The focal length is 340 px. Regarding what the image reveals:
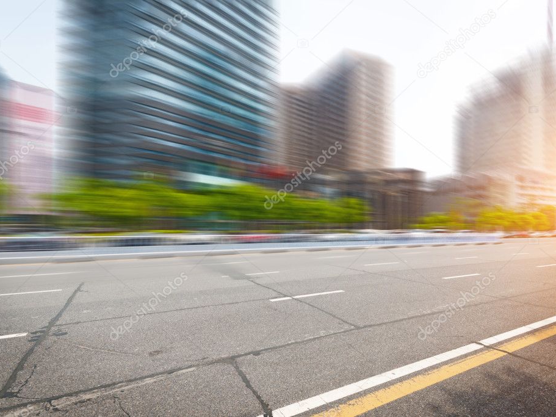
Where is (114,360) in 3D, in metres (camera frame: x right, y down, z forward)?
(-1.73, 1.60, 3.52)

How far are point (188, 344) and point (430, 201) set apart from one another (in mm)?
73235

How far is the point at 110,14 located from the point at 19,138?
24.3m

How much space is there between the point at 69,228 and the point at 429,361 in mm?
28686

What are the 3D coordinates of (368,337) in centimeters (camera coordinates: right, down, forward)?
(114, 164, 431)

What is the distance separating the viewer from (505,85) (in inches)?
3032

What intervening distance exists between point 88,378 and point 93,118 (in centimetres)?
6101

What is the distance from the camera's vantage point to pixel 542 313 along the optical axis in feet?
18.2

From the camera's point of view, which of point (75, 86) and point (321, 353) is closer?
point (321, 353)

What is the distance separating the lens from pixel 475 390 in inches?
119

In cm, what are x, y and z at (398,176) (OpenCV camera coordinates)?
(2426, -642, 6886)

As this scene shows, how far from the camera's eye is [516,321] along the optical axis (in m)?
5.09

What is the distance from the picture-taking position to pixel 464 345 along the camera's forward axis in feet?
13.3

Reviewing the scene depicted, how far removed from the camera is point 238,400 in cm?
277

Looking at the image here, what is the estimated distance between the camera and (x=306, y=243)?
2188cm

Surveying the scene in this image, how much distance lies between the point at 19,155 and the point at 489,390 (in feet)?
115

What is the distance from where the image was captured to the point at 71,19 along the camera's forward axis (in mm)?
54014

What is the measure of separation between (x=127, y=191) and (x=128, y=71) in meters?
31.9

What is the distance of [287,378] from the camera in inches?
125

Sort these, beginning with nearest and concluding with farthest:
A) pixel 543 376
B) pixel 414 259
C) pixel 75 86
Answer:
pixel 543 376
pixel 414 259
pixel 75 86

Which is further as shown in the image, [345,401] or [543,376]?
[543,376]

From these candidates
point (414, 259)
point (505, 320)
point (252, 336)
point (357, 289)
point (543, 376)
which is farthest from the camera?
point (414, 259)

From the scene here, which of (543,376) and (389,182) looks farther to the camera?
(389,182)
